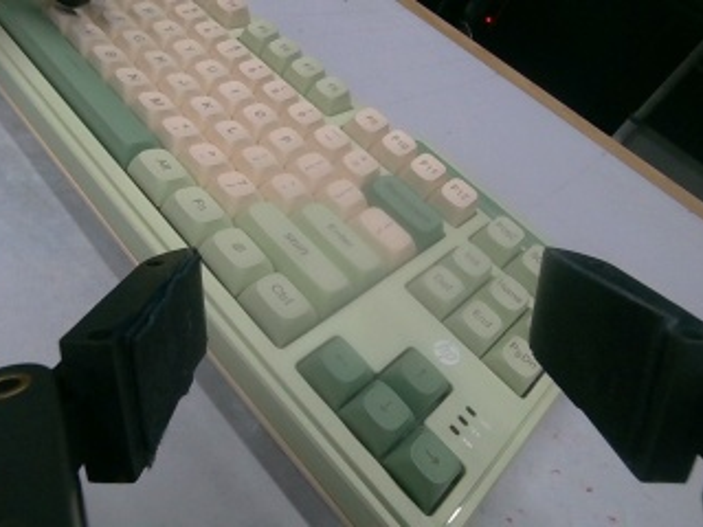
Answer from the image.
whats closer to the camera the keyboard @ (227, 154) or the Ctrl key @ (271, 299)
The Ctrl key
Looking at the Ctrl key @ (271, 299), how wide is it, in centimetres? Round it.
2 cm
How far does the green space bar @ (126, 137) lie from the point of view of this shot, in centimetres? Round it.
18 cm
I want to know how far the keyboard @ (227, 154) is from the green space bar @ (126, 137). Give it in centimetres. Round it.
4 cm
